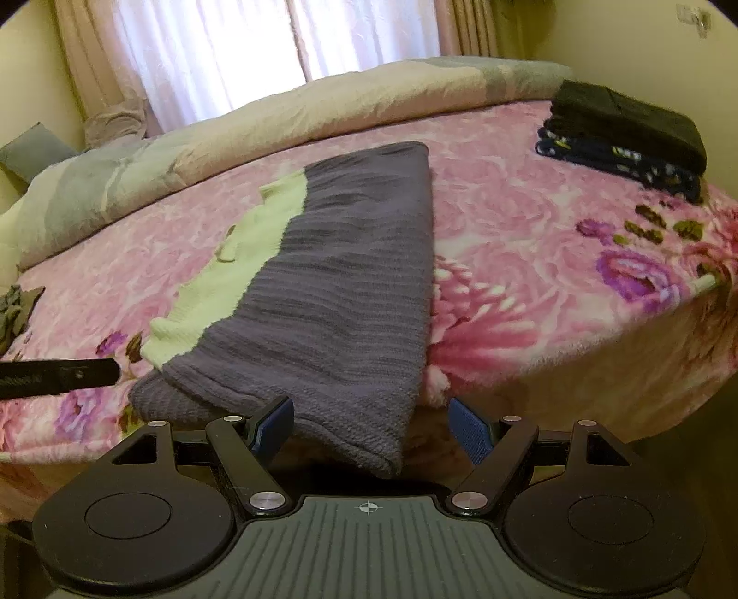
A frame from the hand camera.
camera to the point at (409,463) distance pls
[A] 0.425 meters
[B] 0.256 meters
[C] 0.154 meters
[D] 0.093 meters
B
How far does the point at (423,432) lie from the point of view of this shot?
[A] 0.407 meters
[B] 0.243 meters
B
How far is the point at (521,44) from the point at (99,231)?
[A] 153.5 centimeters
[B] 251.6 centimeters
B
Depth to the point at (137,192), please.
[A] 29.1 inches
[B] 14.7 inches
A
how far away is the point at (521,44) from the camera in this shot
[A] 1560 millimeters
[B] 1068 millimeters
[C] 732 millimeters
A
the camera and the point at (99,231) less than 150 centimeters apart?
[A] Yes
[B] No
A
